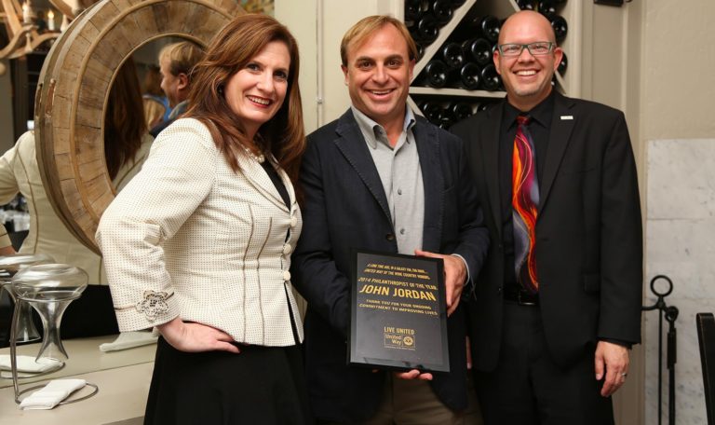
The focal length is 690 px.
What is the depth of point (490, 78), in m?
3.049
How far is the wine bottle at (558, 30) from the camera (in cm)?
324.2
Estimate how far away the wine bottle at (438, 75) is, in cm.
290.4
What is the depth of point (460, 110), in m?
3.045
